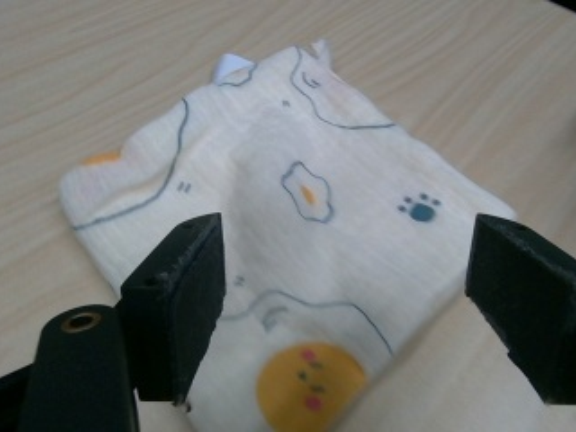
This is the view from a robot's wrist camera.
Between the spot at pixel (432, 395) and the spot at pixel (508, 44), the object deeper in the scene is the spot at pixel (508, 44).
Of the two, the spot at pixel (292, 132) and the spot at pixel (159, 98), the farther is the spot at pixel (159, 98).
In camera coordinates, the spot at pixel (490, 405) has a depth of 13.7 centimeters.
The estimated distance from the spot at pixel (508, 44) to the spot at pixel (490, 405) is 24.8 centimeters.
